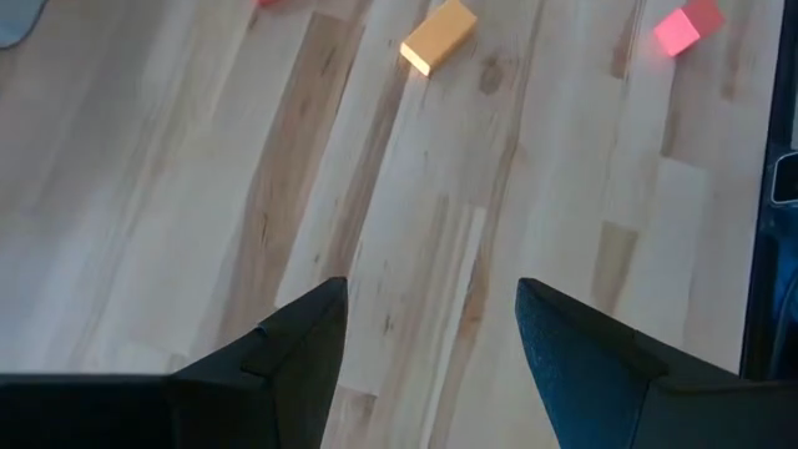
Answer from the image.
Is the red block at (686, 26) within 500 mm of the gripper's fingertips, taking the shortest straight path? Write 1 for yes and 0 for no.
1
Which way along the image's horizontal axis does the orange bar at (439, 36) need to go to meet the red block at (686, 26)? Reply with left or right.
right
